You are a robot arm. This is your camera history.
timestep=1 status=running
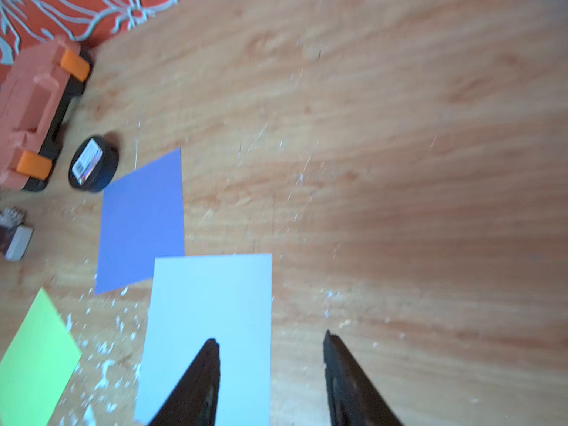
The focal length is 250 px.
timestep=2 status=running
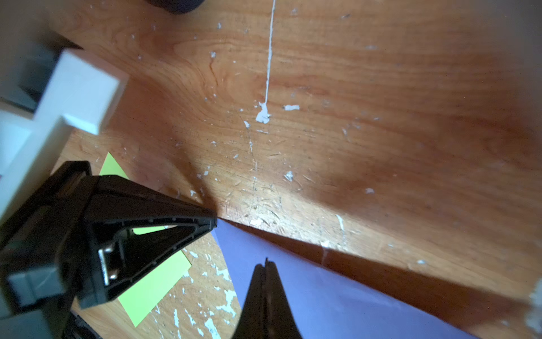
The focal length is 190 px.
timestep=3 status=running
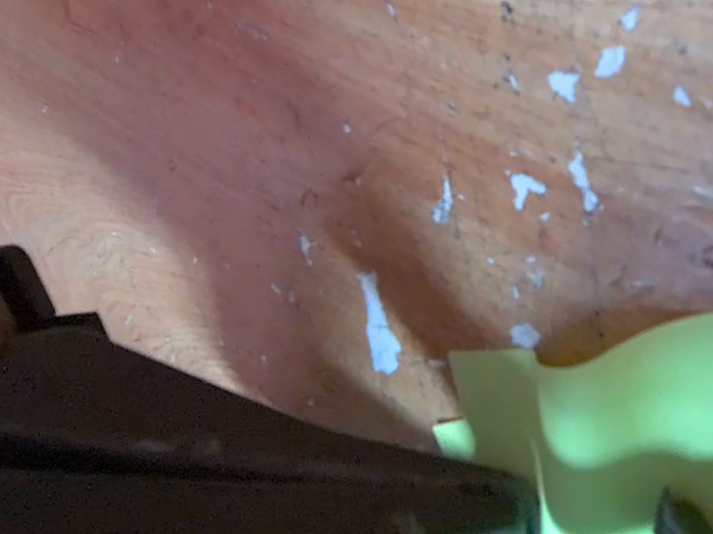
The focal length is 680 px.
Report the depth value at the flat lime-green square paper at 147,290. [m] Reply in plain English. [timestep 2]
About 0.217 m from the camera.
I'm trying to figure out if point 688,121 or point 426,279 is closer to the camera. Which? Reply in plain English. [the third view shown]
Point 688,121, I think.
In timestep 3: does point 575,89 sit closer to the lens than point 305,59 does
yes
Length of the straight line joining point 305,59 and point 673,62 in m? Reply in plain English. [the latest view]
Best guess: 0.078 m.
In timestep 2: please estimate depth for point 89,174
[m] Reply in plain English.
0.123 m or so.
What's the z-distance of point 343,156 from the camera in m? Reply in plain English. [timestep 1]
0.231 m from the camera.
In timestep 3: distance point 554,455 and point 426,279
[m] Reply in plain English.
I'd say 0.036 m.
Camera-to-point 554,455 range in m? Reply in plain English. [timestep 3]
Estimated at 0.111 m.
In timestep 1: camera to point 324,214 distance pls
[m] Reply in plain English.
I'd estimate 0.223 m.
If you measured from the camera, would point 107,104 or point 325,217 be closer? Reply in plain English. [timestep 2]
The closer one is point 107,104.
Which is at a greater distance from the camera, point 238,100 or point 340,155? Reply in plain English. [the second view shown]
Point 238,100 is farther.
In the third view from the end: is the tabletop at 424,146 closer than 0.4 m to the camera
yes
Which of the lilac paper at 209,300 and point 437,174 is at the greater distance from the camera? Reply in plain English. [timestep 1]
The lilac paper at 209,300 is deeper.
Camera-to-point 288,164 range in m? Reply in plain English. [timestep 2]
Its depth is about 0.134 m.
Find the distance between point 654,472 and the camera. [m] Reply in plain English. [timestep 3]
That's 0.095 m.
